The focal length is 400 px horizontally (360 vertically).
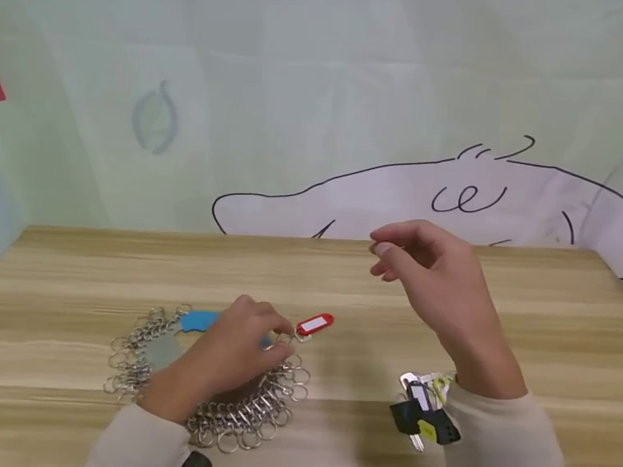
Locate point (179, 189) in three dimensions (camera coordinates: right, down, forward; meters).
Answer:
(-0.208, -0.077, 0.618)

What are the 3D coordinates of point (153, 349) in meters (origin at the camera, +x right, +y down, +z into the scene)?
(-0.201, 0.162, 0.507)

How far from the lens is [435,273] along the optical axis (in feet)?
1.09

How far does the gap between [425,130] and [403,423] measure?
0.40 metres

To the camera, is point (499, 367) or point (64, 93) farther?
point (64, 93)

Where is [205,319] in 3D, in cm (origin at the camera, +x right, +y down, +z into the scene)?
(-14.6, 13.0, 55.0)

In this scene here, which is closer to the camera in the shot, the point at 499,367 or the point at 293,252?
the point at 499,367

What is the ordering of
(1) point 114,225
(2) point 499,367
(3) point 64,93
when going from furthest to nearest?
1. (1) point 114,225
2. (3) point 64,93
3. (2) point 499,367

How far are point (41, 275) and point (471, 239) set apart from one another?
2.280 feet

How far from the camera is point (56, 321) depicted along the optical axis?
1.718ft

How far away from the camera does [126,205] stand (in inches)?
24.95

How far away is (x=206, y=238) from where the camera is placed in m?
0.68

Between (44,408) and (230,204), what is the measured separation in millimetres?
378

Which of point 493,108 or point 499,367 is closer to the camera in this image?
point 499,367

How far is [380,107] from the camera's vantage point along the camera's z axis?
0.54 m

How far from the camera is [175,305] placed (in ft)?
1.85

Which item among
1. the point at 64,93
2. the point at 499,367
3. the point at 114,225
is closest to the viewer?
the point at 499,367

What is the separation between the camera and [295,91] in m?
0.52

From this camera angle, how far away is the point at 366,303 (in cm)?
59.9

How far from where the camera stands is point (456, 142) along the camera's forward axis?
23.34 inches

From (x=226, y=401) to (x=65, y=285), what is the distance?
1.006 ft

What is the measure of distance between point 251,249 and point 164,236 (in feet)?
0.50

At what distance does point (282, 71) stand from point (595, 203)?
545 mm
